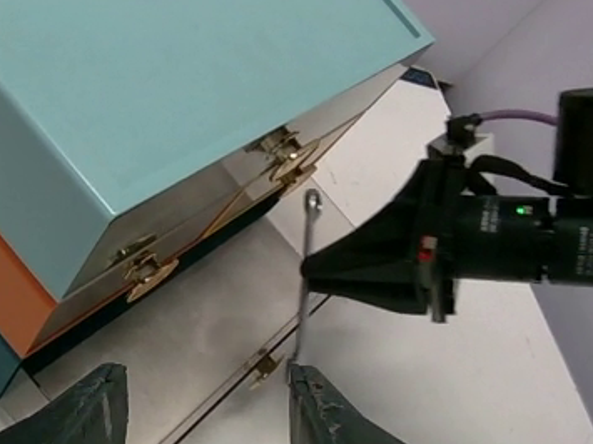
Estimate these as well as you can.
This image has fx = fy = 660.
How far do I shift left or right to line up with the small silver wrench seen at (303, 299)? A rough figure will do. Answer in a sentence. The arm's lateral step to align the jaws with the small silver wrench seen at (303, 299) is 6 centimeters to the right.
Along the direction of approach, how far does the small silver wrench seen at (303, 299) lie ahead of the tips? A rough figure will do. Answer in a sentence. To be level with the small silver wrench seen at (303, 299), the gripper must still advance 23 centimeters.
